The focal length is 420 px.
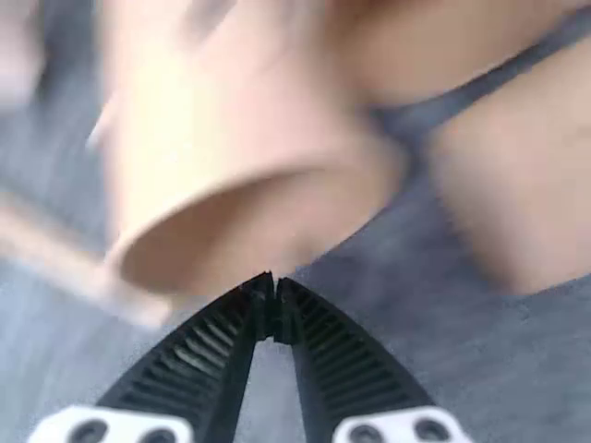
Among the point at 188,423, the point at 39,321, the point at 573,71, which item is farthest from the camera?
the point at 39,321

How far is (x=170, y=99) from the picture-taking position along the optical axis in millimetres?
104

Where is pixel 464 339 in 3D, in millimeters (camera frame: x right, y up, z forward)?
(55, -40, 143)

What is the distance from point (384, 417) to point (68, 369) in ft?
0.424

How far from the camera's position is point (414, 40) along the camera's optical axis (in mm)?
158

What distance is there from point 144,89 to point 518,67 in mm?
141

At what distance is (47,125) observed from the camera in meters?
0.182

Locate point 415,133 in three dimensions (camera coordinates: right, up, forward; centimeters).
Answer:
(4.3, 3.5, 16.3)

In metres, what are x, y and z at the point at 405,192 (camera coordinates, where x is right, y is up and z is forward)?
(0.038, 0.011, 0.158)

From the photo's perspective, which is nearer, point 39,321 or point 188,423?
point 188,423

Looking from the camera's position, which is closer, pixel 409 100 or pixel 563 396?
pixel 563 396

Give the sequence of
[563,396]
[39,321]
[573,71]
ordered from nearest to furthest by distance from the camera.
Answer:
1. [573,71]
2. [563,396]
3. [39,321]

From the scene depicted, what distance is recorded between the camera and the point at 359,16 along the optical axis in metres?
0.157

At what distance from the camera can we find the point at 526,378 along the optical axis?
0.139m

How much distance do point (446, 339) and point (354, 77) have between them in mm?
103

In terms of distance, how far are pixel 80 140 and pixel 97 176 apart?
0.019 meters

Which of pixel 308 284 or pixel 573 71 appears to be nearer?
pixel 573 71

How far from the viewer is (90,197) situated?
0.171m

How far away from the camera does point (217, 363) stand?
9.2 centimetres

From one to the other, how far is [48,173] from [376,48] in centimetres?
14.4

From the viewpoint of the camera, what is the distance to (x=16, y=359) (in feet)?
0.513

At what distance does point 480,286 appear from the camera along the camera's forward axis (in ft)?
0.482

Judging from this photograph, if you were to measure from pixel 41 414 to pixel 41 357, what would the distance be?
2.0 centimetres
